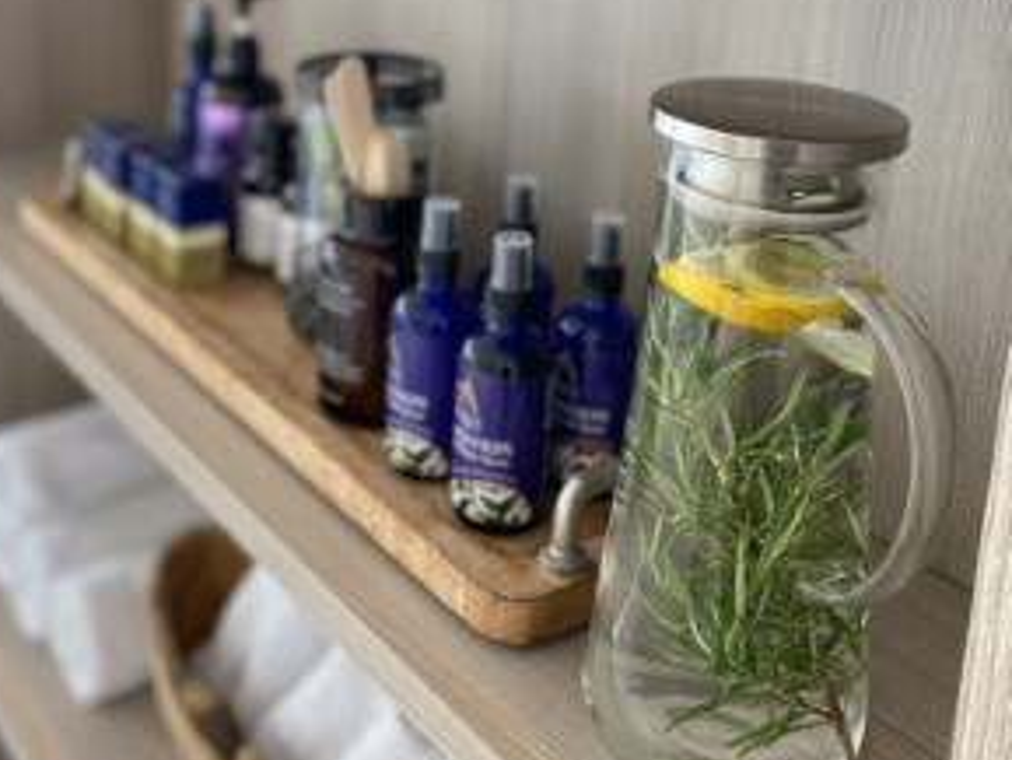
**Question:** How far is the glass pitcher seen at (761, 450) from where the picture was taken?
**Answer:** about 0.861 metres

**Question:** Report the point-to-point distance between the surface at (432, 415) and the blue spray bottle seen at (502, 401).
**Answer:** about 0.068 metres

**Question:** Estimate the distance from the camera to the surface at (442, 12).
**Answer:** about 1.317 metres

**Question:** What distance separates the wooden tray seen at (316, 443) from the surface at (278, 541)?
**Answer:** about 0.070 metres

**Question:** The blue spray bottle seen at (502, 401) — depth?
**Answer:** about 0.995 metres

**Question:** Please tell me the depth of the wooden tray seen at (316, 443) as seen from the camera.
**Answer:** about 1.088 metres

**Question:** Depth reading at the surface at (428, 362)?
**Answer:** about 1.045 metres

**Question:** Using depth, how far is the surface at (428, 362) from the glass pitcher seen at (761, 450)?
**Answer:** about 0.226 metres

